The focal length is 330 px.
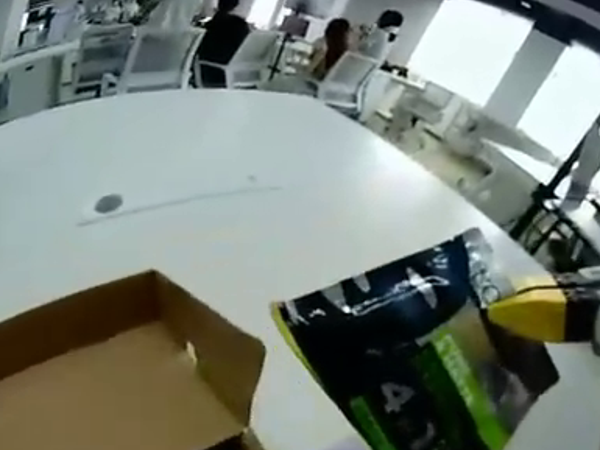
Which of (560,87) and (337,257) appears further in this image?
(560,87)

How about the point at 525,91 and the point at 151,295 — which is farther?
the point at 525,91

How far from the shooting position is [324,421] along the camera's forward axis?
215mm

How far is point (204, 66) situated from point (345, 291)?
104.05 inches

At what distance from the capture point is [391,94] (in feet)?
13.635

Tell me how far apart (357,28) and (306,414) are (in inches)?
118.68

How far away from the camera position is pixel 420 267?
0.543ft

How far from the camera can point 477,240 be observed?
18.6cm

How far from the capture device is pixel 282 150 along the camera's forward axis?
2.053ft

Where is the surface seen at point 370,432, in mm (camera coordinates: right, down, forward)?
(25, 82, 110)

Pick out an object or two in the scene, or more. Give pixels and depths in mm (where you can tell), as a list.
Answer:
- open shoe box (53,411)
- dark pouch (412,372): 128 mm

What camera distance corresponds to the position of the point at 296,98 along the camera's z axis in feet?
3.371

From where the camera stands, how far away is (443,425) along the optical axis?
0.387 feet

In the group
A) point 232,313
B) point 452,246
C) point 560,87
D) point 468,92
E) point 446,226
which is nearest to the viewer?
point 452,246

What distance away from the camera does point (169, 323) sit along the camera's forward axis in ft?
0.724

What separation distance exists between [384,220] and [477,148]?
13.852 feet

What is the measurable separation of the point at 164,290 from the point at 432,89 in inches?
173.36

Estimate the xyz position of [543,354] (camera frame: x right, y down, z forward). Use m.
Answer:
(0.158, 0.079, 0.159)
